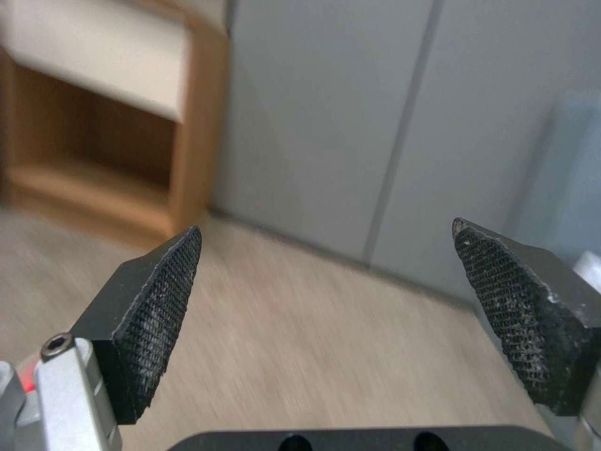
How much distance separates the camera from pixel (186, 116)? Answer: 25.5 inches
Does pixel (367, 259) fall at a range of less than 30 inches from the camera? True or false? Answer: false
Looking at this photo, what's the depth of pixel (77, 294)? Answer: 21.9 inches
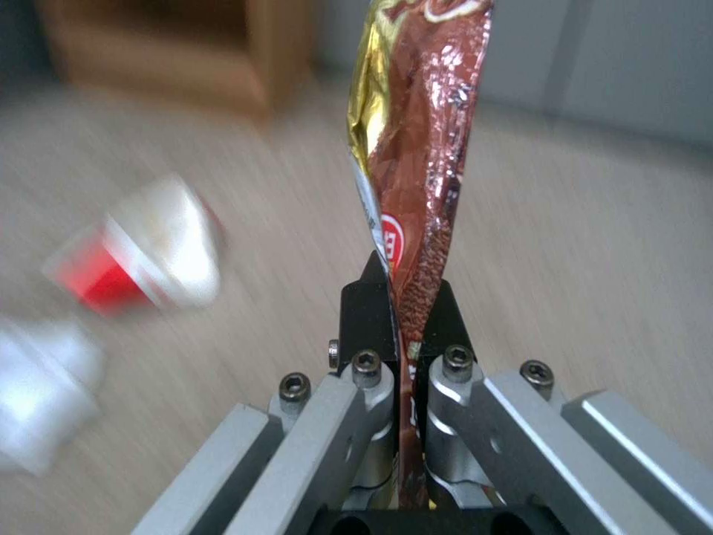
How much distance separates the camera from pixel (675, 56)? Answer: 26.7 inches
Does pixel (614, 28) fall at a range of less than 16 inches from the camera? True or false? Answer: false
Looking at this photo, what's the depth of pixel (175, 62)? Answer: 23.5 inches
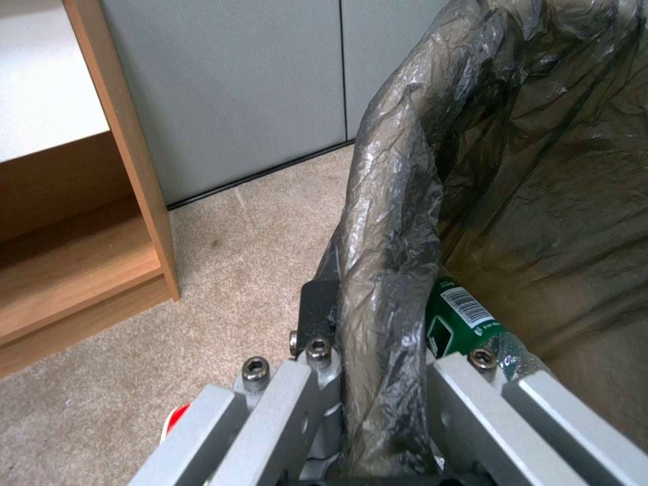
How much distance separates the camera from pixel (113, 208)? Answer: 30.3 inches
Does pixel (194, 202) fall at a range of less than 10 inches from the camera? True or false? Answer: false
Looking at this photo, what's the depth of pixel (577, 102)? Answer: 6.7 inches
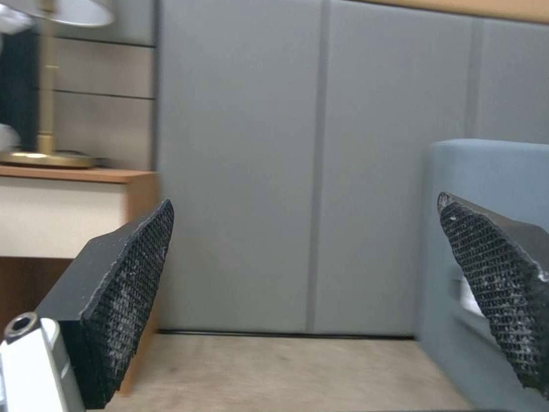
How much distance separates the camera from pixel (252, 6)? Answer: 36.3 inches
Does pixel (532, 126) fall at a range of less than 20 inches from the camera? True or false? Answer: false
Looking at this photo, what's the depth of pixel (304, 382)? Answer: 34.4 inches
